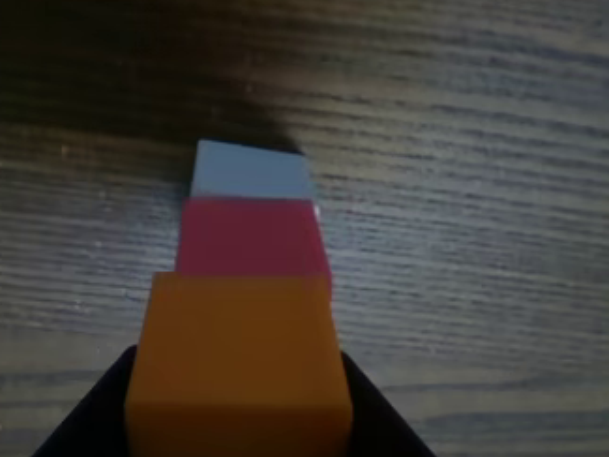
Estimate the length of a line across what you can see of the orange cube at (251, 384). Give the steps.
Physical size ≈ 2.7 cm
Edge pixels: (130, 384), (345, 384)
Size in pixels = 345 - 130 = 215 px
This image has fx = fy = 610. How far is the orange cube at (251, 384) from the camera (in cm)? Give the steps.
Distance from the camera = focal length × physical size / size in pixels = 610 × 2.7 / 215 = 7.7 cm
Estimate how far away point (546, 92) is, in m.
0.14
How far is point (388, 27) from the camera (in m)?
0.13
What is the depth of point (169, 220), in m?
0.15
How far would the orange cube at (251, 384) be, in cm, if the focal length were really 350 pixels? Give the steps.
Distance from the camera = focal length × physical size / size in pixels = 350 × 2.7 / 215 = 4.4 cm
